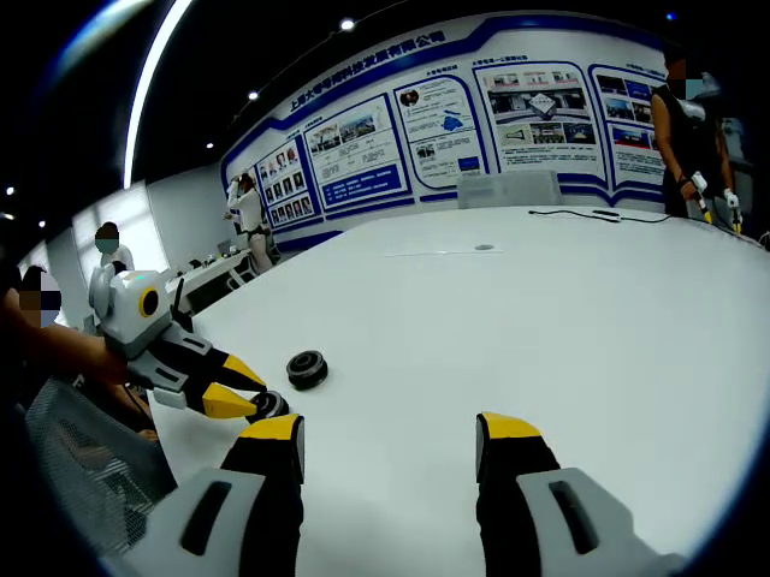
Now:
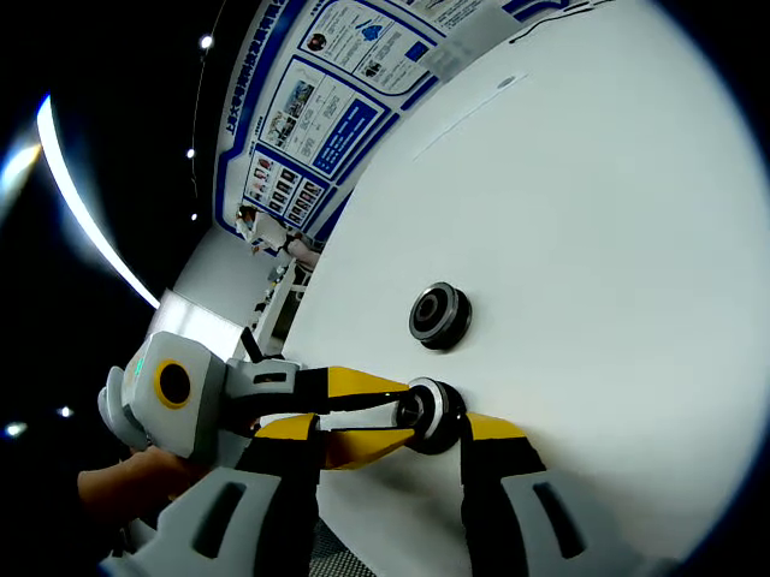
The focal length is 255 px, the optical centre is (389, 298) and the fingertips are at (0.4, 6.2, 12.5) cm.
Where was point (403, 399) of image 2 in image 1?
[260, 394]
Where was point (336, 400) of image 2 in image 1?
[225, 370]
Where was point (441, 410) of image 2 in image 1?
[275, 412]
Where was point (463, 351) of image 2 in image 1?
[305, 394]
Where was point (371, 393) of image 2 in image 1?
[246, 376]
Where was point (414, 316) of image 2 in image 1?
[293, 360]
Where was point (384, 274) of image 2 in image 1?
[297, 323]
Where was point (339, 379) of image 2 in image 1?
[233, 362]
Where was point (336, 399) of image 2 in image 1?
[225, 369]
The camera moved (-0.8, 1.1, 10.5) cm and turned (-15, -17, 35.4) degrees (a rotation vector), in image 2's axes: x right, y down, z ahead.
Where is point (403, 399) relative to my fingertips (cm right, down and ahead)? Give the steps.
Same point in image 1: (260, 394)
Lens distortion: too large to triangulate
Estimated depth ≈ 14.0 cm
Right of the camera ≈ 0.8 cm
Down from the camera ≈ 5.9 cm
Offset = (right, down, depth) - fingertips = (0.8, 5.9, 14.0) - (0.4, 6.2, 12.5) = (0.4, -0.3, 1.5) cm
Is that point where the fingertips would close? maybe
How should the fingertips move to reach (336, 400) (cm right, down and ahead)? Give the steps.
Same point in image 1: (225, 370)
Lens distortion: too large to triangulate
Estimated depth ≈ 13.4 cm
Right of the camera ≈ -3.0 cm
Down from the camera ≈ 5.8 cm
Offset = (right, down, depth) - fingertips = (-3.0, 5.8, 13.4) - (0.4, 6.2, 12.5) = (-3.4, -0.4, 0.9) cm
Is that point where the fingertips would close? maybe
